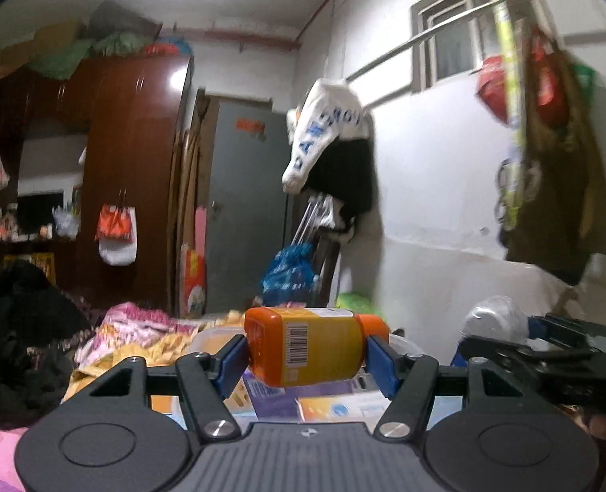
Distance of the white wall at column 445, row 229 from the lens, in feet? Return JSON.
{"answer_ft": 3.3}

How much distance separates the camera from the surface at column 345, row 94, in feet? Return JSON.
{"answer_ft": 4.5}

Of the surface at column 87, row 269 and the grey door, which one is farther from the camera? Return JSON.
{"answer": "grey door"}

